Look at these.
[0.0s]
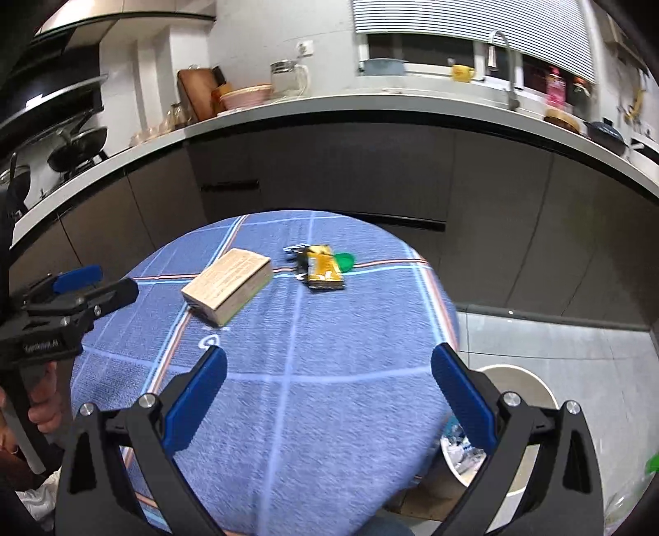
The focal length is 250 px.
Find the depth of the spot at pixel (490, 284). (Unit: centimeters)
83.2 cm
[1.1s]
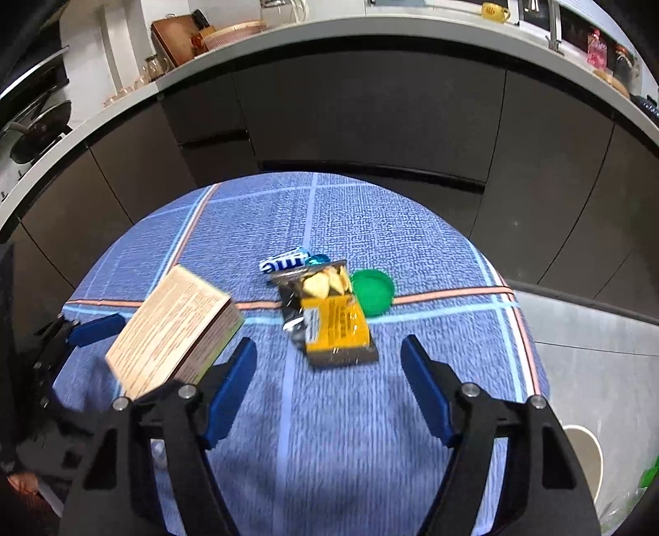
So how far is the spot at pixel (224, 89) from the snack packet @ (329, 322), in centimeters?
74.2 cm
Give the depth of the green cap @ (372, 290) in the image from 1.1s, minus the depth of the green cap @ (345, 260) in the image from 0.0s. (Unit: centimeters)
-16.7 cm
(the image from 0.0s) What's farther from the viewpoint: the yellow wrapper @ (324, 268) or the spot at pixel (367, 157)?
The spot at pixel (367, 157)
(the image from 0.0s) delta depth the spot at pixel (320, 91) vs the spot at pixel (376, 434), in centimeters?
90.8 cm
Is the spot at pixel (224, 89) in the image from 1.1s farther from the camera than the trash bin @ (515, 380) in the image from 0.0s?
Yes
